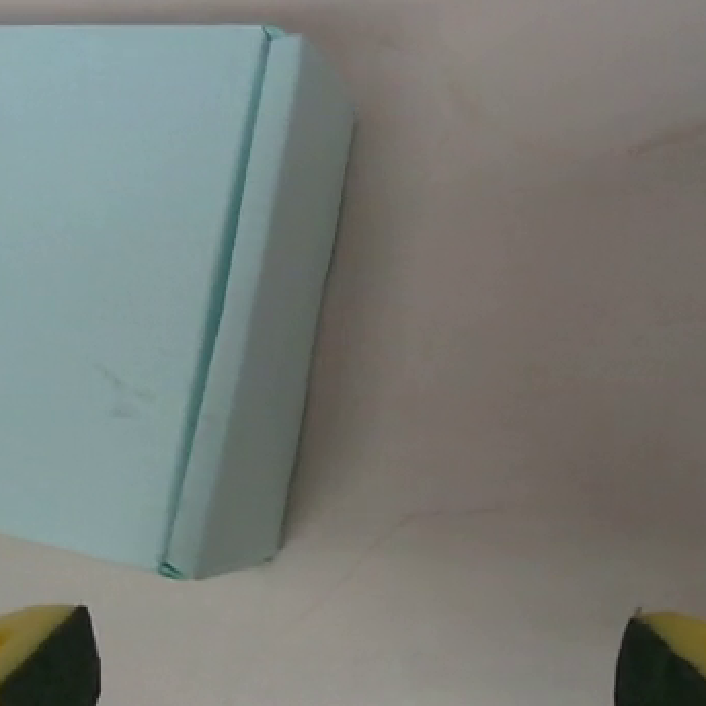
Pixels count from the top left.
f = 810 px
(1) Robot: what's my move to the pale teal paper box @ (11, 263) in my own frame, on all axes?
Solution: 69 millimeters to the left, 18 millimeters up and 82 millimeters forward
